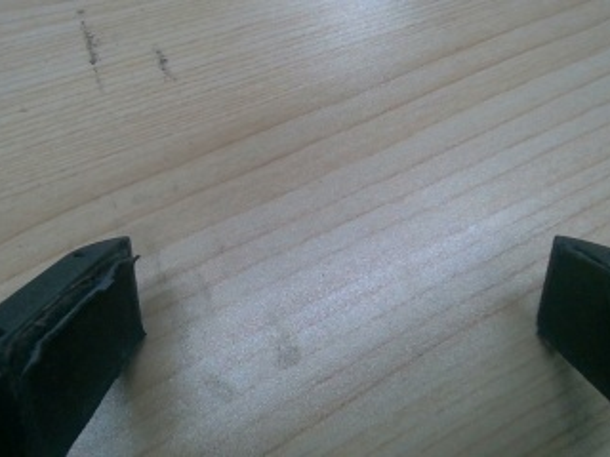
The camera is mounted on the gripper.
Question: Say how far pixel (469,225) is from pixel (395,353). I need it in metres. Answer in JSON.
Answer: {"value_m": 0.040}

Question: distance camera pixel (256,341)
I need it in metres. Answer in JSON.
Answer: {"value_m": 0.097}

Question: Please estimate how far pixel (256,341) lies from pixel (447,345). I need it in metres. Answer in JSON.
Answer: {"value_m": 0.045}

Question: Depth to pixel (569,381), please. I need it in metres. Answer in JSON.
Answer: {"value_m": 0.095}

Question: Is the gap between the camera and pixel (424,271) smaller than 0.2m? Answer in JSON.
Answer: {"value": true}

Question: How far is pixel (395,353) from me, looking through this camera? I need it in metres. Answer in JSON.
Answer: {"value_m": 0.096}

